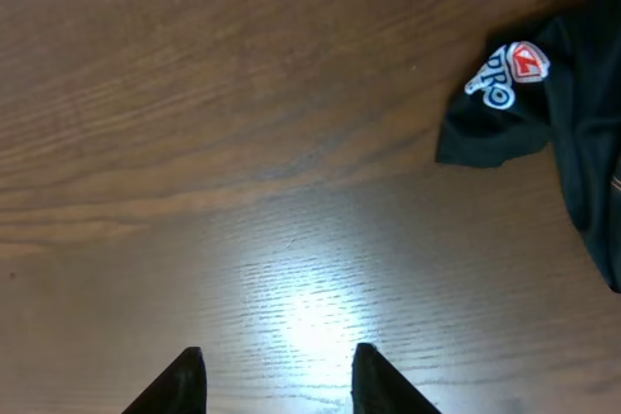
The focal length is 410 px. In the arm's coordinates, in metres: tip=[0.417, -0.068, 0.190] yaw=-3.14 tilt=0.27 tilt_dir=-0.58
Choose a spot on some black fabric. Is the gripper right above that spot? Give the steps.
Black fabric: at (603, 108)
Where the gripper would land: (345, 198)
Offset right in the picture ~ 0.129 m
Offset up in the picture ~ 0.061 m
Picture right, in the arm's axes = (cos(yaw), sin(yaw)) = (cos(-3.14), sin(-3.14)) = (-1.000, -0.002)
Picture up, in the arm's axes = (-sin(yaw), cos(yaw)) = (0.002, -1.000)
Move = offset right * picture right + offset up * picture up = 0.129 * (-1.000, -0.002) + 0.061 * (0.002, -1.000) = (-0.129, -0.061) m
New position = tip + move = (0.417, -0.068) + (-0.129, -0.061) = (0.288, -0.129) m
Distance to move = sqrt((-0.129)**2 + (-0.061)**2) = 0.143 m
Lined up (within 0.02 m)? 0.143 >= 0.02, so no
